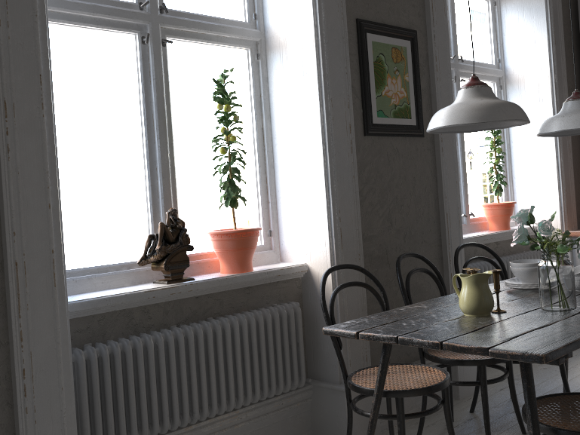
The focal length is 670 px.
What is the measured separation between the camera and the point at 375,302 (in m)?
3.51

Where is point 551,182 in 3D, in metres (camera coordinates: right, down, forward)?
(1.98, -0.27, 5.02)

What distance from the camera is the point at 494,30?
5203 mm

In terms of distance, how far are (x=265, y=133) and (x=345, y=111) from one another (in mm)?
455

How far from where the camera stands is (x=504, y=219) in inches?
190

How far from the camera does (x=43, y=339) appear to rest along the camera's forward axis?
7.47ft

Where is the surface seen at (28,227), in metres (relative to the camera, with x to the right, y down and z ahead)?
(-0.88, 0.03, 2.25)

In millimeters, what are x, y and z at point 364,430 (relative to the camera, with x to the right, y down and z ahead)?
(370, 1052, 3334)

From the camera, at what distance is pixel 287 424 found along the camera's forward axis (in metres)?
3.33

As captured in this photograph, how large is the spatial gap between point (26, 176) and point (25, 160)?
5 cm

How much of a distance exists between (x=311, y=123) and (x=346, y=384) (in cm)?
126

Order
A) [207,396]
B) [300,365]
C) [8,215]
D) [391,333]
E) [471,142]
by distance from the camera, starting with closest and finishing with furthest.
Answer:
[8,215]
[391,333]
[207,396]
[300,365]
[471,142]

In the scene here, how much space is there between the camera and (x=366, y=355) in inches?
134

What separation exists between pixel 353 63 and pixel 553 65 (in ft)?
7.41

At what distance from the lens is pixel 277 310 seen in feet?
10.5

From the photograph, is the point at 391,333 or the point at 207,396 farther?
the point at 207,396

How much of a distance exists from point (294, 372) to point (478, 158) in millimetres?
9165

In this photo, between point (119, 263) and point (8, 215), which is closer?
point (8, 215)

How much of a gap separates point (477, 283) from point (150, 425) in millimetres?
1432

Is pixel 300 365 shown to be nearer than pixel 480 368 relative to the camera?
No

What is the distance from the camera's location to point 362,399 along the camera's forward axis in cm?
333

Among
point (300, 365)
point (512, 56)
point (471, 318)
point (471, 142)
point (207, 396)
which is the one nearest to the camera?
point (471, 318)

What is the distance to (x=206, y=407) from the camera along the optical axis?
2891 millimetres
